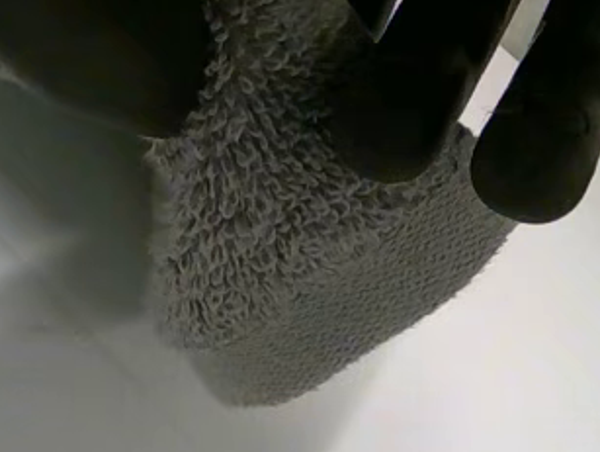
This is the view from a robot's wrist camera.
whats closer to the camera the surface at <409, 392> or the surface at <34, 404>
Return JSON.
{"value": "surface at <34, 404>"}
What's nearer the camera in this picture, the surface at <454, 443> or the surface at <67, 280>? Return JSON.
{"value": "surface at <67, 280>"}
Quick one: depth of the surface at <57, 406>? [meters] Return JSON.
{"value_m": 0.170}
How far would I have to move to get from the surface at <57, 406> to the surface at <493, 388> in a straight line? [meters] Return JSON.
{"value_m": 0.169}
What distance separates the surface at <409, 392> from the surface at <454, 443>? [meters] Return JSON.
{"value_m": 0.021}
Camera-to-surface at <493, 388> range? [meters] Return JSON.
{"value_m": 0.283}
Depth reading at the surface at <212, 447>? [meters] Return JSON.
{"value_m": 0.188}
